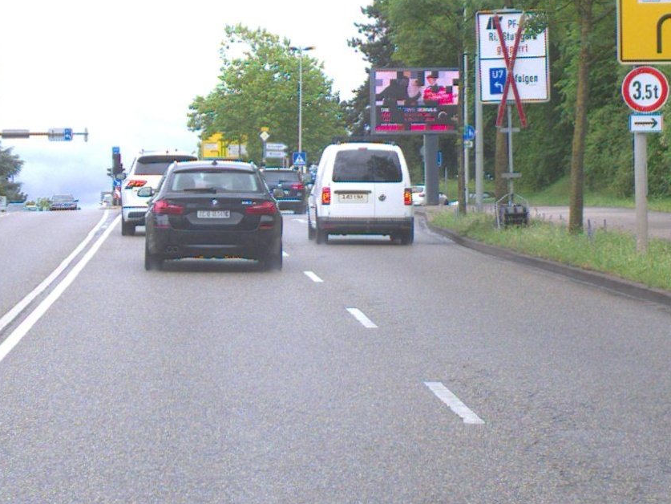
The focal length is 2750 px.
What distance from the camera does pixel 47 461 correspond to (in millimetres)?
13641

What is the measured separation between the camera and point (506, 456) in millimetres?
14306

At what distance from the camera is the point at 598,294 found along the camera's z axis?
2952cm

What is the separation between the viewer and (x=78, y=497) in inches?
476

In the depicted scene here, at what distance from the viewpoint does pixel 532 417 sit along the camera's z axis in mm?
16013

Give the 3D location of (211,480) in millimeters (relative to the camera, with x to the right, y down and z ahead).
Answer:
(-589, 1071, 13012)

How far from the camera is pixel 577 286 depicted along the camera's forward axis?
3126 centimetres

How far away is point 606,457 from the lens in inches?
554

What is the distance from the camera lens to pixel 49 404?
16.6 metres

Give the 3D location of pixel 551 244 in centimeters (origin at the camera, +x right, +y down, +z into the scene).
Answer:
(320, -11, 4063)

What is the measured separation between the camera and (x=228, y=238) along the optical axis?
35.6 meters

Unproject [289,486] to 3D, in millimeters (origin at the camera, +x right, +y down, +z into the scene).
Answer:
(-212, 1060, 12548)
